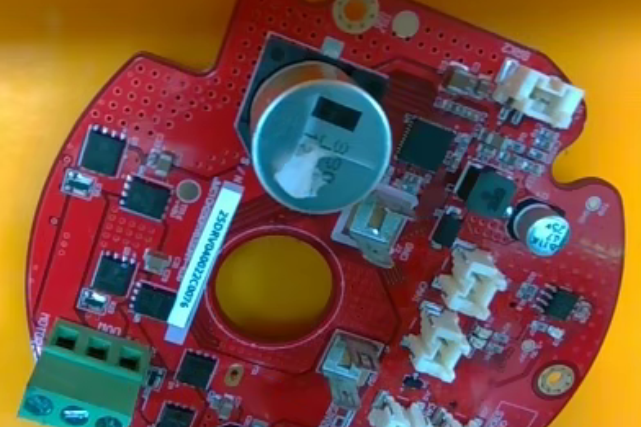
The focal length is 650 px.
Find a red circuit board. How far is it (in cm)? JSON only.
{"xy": [152, 108], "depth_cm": 10.0}
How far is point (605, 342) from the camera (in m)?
0.13
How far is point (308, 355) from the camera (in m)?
0.12
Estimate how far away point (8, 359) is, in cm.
11.0
